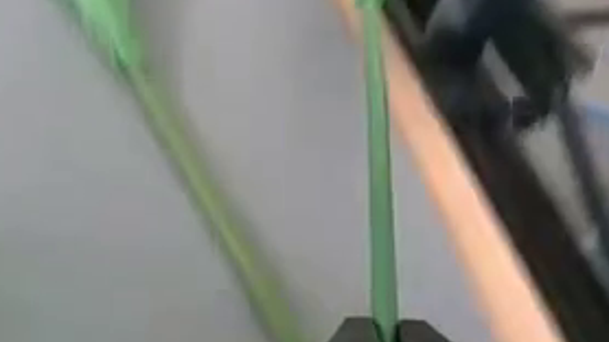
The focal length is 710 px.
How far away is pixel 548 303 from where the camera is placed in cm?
17.8

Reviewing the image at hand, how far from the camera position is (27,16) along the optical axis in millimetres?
206

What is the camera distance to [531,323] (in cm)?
17.3

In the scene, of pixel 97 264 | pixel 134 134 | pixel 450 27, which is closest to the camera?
pixel 97 264

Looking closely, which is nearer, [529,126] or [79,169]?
[79,169]

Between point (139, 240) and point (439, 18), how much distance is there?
108mm

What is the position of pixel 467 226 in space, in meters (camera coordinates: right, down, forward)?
(0.044, 0.015, 0.189)

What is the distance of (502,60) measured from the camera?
0.664 feet

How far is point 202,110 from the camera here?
7.75 inches

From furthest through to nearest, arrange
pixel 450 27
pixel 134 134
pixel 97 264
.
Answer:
1. pixel 450 27
2. pixel 134 134
3. pixel 97 264

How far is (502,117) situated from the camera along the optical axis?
0.212 m

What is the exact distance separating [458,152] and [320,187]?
1.81 inches

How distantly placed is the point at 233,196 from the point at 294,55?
0.191 feet

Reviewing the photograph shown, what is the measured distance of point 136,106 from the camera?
0.634ft

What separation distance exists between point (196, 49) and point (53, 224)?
0.072m

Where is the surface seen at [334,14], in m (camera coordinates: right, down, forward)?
(0.010, -0.050, 0.236)

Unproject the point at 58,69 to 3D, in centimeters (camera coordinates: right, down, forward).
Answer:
(-6.6, -2.7, 19.6)

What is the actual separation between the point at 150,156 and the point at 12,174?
33 mm

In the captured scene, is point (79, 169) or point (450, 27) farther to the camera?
point (450, 27)

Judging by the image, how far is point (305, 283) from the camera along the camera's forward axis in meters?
0.168

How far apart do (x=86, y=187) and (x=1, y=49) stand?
2.05 inches

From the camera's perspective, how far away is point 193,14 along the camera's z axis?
22.1cm
